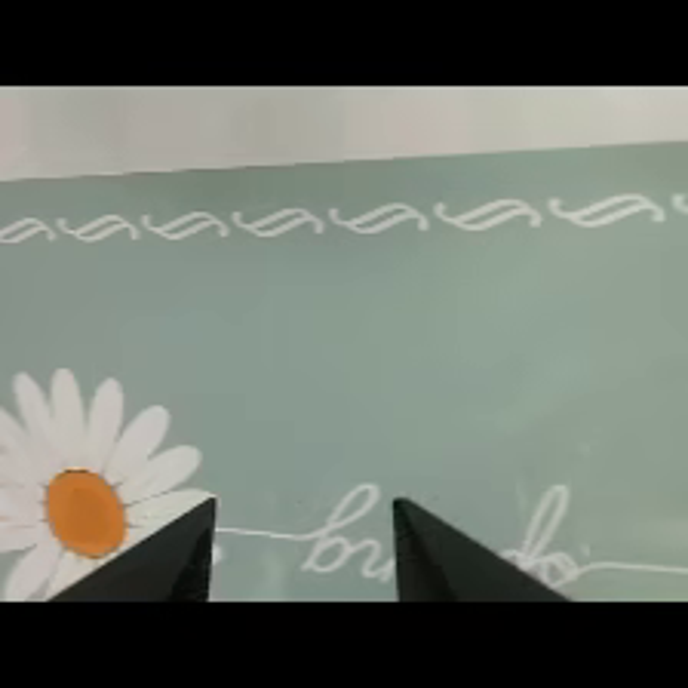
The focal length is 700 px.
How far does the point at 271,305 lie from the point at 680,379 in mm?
140

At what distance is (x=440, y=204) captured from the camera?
23.8cm

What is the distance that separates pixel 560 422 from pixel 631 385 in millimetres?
25

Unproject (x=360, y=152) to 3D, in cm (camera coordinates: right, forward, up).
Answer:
(2.1, 24.1, 7.9)

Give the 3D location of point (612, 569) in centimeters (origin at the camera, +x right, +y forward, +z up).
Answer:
(11.0, 24.7, -6.6)

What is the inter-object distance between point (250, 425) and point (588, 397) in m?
0.12

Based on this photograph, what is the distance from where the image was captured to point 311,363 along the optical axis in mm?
262

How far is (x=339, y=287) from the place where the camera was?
25.3cm

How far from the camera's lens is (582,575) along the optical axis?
25.0 cm

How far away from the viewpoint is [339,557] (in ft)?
0.90

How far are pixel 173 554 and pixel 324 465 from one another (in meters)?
0.12

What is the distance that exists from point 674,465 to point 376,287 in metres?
0.12

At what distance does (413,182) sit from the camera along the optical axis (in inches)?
9.40

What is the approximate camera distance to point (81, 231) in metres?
0.28

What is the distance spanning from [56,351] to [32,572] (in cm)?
10.4

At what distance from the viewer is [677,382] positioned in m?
0.23

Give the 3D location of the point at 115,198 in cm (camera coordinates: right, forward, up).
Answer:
(-7.0, 26.8, 7.0)

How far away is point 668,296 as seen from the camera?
0.739 feet
